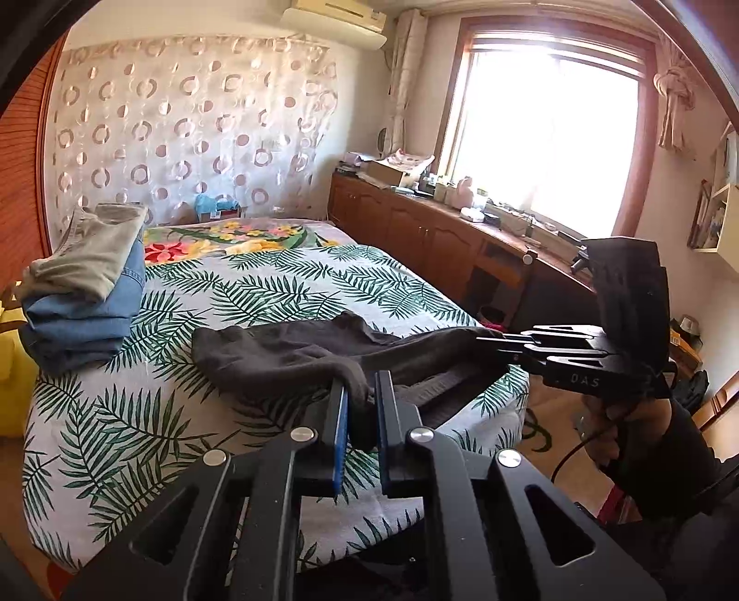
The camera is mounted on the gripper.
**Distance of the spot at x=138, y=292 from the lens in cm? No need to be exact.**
28

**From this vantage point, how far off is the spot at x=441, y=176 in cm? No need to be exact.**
184

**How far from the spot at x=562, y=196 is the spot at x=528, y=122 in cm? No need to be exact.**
54

